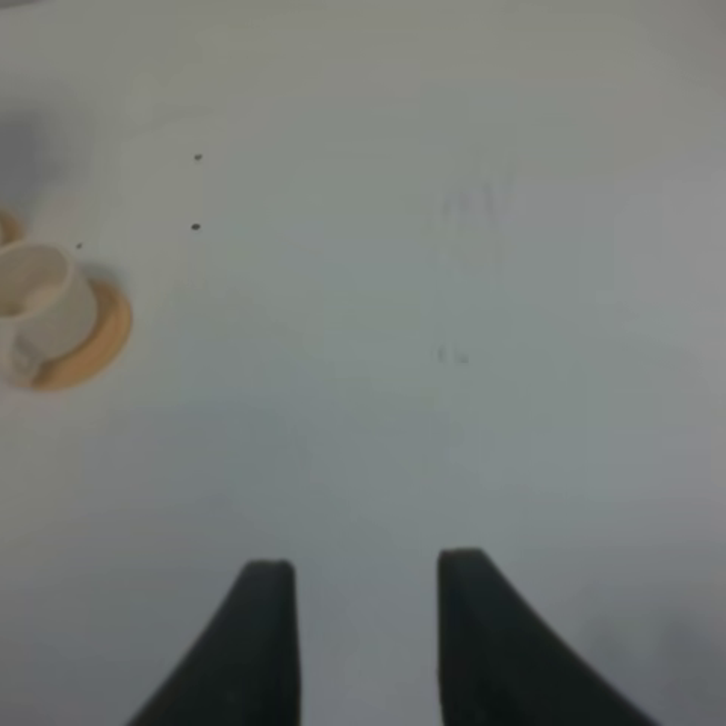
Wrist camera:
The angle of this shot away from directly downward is 38 degrees.
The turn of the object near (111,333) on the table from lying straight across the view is 72 degrees.
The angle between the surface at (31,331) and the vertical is 2 degrees.
